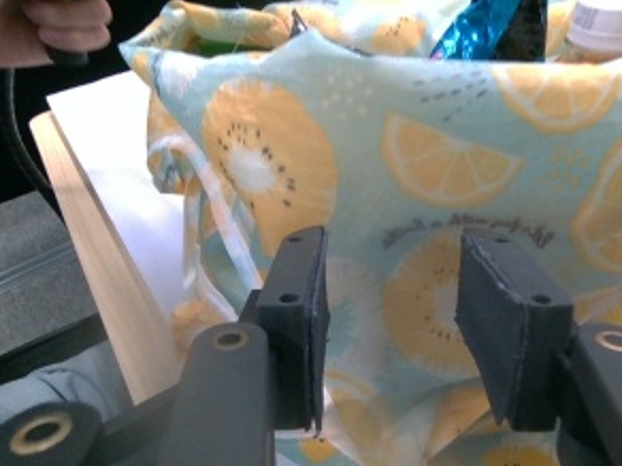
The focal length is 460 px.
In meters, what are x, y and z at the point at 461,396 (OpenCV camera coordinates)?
(0.051, 0.055, 0.151)

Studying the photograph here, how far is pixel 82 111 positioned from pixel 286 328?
582mm

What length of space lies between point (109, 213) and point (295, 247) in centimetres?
35.1

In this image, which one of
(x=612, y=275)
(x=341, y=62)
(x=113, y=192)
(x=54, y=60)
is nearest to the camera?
(x=341, y=62)

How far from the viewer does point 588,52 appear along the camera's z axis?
17.7 centimetres

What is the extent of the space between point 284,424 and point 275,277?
2.5 centimetres

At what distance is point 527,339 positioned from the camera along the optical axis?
0.070 metres

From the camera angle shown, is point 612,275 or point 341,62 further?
point 612,275

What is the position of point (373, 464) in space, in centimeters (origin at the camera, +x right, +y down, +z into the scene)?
(2.2, 8.2, 16.1)

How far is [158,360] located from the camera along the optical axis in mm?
295

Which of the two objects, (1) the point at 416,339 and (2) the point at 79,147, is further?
(2) the point at 79,147

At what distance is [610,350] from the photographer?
0.063 meters

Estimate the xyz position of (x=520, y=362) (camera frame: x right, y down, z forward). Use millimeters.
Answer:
(34, 21, 71)

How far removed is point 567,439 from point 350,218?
74 mm

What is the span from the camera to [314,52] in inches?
4.27

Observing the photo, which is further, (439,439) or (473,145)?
(439,439)

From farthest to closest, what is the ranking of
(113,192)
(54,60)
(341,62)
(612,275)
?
(113,192)
(54,60)
(612,275)
(341,62)

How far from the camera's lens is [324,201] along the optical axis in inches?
4.94

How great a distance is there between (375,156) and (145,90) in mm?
545

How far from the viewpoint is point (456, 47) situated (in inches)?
5.06

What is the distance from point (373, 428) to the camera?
0.159m

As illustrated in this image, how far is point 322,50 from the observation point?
10.7cm

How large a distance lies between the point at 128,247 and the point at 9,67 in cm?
14.7
